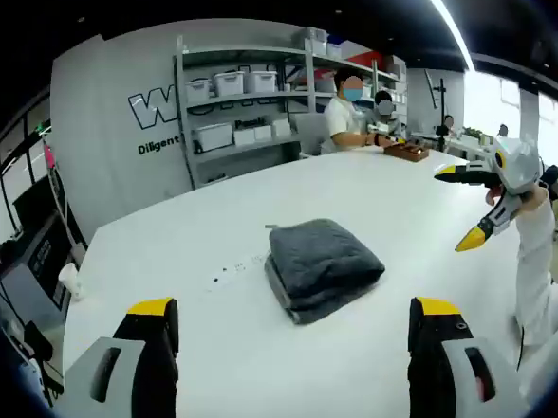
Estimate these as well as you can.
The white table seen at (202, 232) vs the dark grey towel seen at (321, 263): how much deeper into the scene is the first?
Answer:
0.245 m
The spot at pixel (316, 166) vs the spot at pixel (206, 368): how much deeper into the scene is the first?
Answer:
0.791 m
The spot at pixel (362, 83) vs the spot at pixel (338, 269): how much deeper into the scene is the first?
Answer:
1.000 m
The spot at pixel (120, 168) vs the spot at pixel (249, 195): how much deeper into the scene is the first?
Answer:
1.059 m
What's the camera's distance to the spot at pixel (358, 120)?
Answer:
1.420 m
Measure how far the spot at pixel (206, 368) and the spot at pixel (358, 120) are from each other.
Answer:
1.705 m
